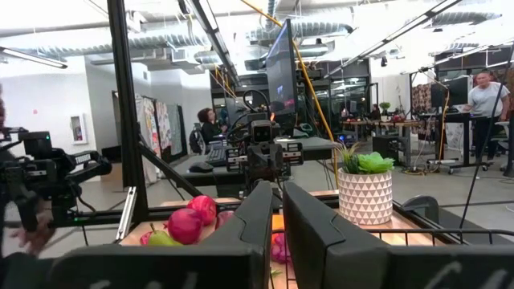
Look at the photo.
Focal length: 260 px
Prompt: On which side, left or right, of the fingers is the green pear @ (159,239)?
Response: left

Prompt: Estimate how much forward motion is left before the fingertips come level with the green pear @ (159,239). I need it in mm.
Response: 265

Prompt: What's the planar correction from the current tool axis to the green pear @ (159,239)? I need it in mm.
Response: left by 176, down by 252

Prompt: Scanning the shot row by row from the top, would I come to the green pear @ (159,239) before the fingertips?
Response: no

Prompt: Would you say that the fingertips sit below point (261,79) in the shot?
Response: yes

